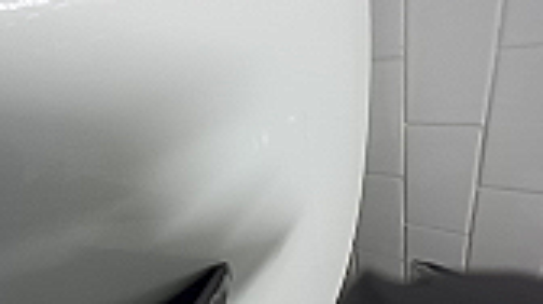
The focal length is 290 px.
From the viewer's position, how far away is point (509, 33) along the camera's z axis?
0.889 feet

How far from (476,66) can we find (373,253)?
1.044 feet

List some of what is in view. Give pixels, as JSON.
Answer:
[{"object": "glossy lid", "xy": [179, 147]}]

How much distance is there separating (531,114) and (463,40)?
4.02 inches

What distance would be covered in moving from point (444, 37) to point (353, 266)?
15.39 inches

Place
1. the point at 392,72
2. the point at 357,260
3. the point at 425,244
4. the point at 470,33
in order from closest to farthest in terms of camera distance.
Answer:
the point at 470,33, the point at 392,72, the point at 425,244, the point at 357,260

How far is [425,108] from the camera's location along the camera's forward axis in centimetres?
33.8

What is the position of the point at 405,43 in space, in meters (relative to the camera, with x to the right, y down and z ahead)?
(0.153, -0.129, 0.318)

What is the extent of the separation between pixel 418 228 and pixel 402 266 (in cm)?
9.0

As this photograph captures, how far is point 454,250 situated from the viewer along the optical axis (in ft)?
1.332

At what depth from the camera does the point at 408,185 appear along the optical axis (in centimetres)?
39.4

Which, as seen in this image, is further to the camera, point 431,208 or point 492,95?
point 431,208

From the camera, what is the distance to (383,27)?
0.322m

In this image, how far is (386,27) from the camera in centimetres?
32.0

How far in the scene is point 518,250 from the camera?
36.2 centimetres

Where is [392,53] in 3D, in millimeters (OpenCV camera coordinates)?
(143, -122, 329)

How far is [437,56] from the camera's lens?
30.8 centimetres

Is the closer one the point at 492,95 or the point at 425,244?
the point at 492,95
